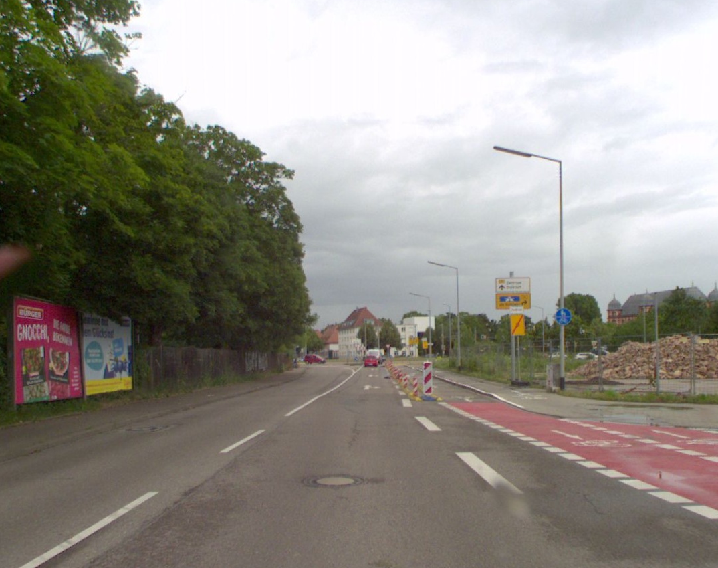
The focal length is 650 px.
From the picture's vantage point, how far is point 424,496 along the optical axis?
664cm

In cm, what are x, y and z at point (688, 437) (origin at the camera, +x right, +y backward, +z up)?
(558, -1101, -259)

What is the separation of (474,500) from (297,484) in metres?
2.03

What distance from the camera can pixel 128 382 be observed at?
22.0m

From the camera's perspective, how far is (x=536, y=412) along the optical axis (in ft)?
54.4

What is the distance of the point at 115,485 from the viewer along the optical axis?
23.9 feet

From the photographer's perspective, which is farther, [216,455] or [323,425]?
[323,425]

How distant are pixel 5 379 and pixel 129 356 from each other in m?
7.39

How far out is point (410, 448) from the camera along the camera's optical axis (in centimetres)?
987

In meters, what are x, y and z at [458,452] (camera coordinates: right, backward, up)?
(1.44, -9.36, -2.45)

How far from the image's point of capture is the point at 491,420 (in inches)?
554

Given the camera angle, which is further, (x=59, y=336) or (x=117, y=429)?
(x=59, y=336)

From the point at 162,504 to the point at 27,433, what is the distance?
7647mm

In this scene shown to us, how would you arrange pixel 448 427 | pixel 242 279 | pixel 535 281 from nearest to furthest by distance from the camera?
pixel 448 427
pixel 535 281
pixel 242 279

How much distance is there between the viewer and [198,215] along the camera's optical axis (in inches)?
784

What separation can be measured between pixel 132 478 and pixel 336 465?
257 cm

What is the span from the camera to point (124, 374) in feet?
71.3

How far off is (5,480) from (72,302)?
1285 centimetres

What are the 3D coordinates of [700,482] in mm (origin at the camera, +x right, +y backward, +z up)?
(3737, -7070, -2167)

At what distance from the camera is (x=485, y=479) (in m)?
7.40

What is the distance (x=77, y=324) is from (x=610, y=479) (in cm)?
1602

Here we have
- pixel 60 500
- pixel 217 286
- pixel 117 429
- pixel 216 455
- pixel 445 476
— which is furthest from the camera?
pixel 217 286

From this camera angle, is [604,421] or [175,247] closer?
[604,421]
